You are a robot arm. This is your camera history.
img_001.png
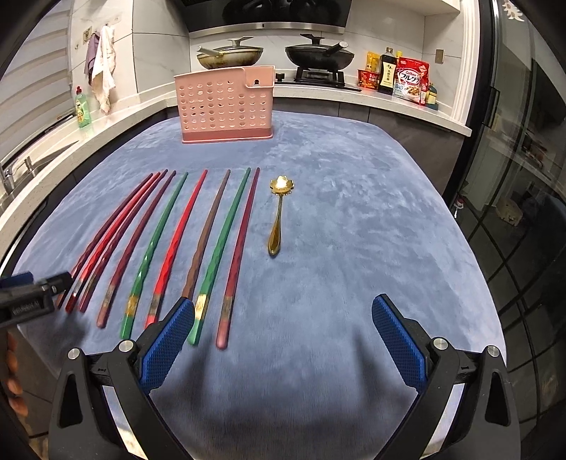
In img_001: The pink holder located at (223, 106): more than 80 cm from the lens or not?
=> No
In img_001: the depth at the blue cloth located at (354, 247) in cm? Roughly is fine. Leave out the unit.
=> 20
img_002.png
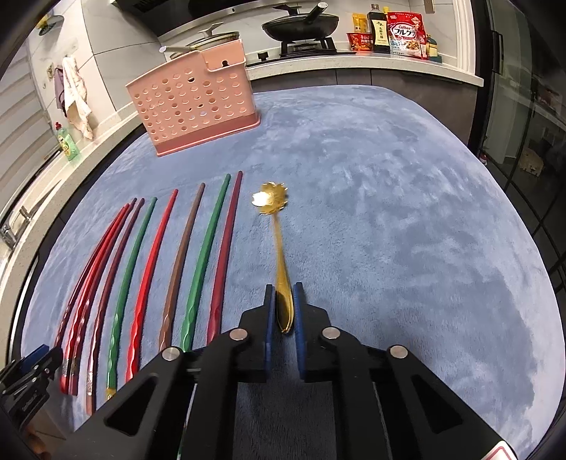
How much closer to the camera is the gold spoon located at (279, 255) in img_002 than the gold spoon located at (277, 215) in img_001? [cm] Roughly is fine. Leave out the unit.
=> 8
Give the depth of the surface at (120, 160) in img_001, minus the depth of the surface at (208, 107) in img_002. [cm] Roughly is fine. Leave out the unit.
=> 8
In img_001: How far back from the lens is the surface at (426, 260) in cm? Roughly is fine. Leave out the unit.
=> 19
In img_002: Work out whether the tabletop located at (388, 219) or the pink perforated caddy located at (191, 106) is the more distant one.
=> pink perforated caddy
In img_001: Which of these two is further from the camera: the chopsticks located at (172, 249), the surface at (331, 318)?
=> chopsticks located at (172, 249)
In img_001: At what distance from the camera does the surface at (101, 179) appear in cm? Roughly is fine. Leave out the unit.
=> 29
